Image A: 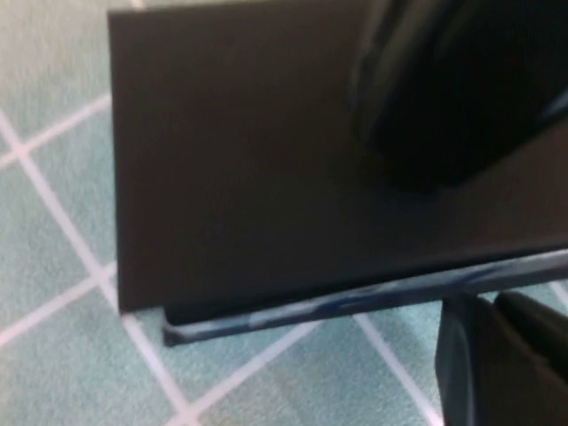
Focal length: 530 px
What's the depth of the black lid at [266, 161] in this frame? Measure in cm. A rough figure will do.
12 cm
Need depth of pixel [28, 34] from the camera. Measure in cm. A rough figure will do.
16 cm
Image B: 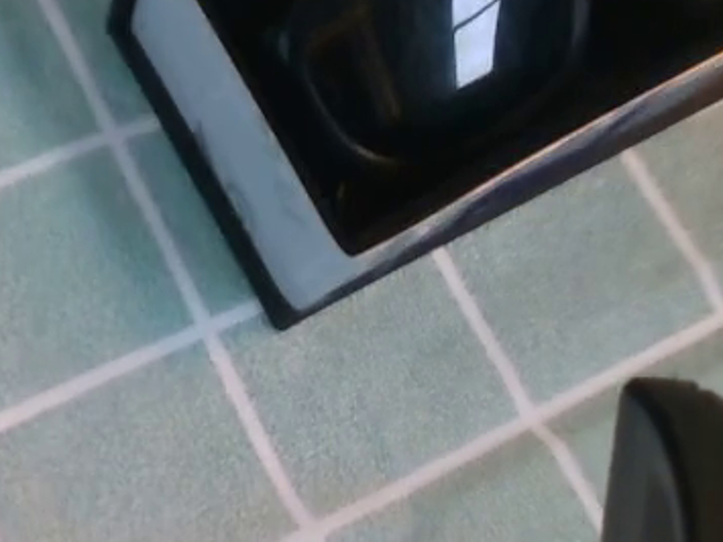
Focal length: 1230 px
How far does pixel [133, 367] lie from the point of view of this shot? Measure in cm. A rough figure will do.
21 cm
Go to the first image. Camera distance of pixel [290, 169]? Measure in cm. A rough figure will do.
12 cm
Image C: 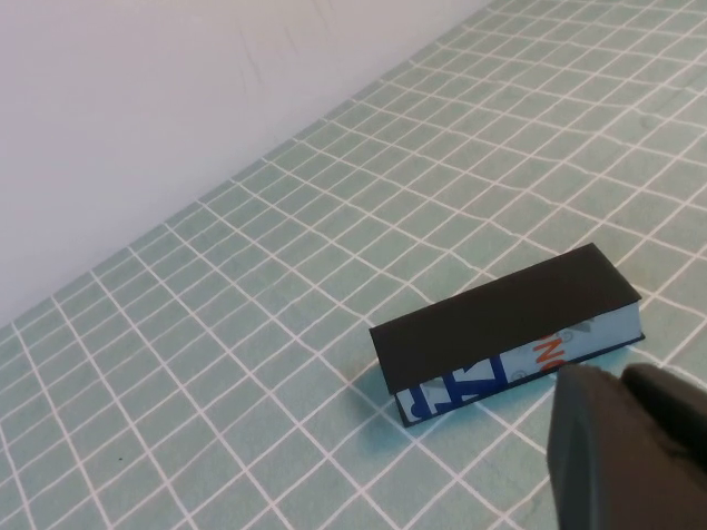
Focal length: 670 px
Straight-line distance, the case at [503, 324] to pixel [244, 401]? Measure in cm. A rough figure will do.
21 cm
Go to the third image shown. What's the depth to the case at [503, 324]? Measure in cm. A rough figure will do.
45 cm
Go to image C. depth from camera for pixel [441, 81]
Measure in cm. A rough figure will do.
82 cm
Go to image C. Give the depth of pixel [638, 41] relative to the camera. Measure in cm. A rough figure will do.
73 cm
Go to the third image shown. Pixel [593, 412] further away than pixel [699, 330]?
no
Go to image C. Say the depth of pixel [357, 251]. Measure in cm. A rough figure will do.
62 cm
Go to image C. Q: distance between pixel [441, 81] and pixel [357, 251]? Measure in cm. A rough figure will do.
31 cm
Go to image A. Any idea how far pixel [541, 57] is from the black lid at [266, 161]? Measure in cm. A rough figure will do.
6 cm
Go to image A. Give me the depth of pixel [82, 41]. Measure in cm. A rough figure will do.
16 cm
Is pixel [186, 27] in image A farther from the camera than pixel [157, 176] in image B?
no
